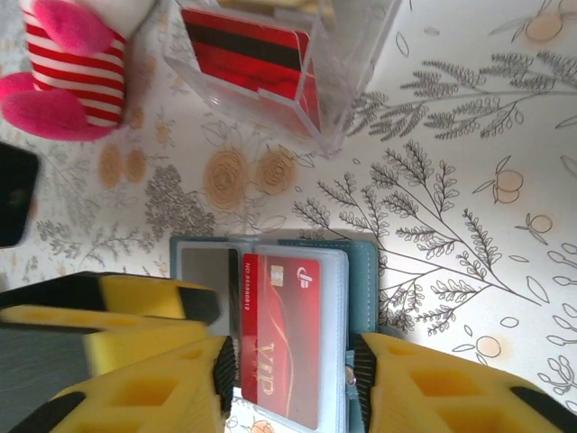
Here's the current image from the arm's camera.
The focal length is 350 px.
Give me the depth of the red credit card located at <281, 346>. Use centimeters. approx. 18.7 cm
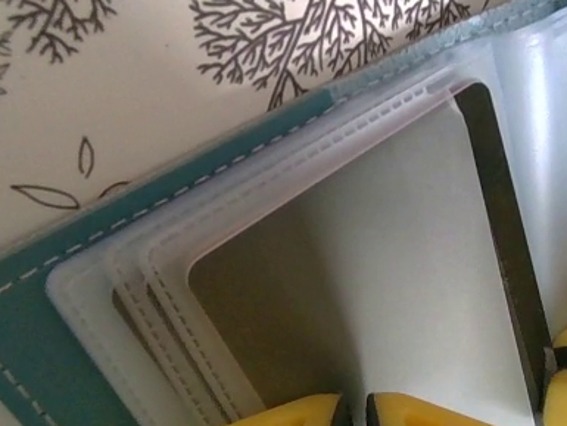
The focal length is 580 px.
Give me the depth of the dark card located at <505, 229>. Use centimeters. approx. 9.9 cm
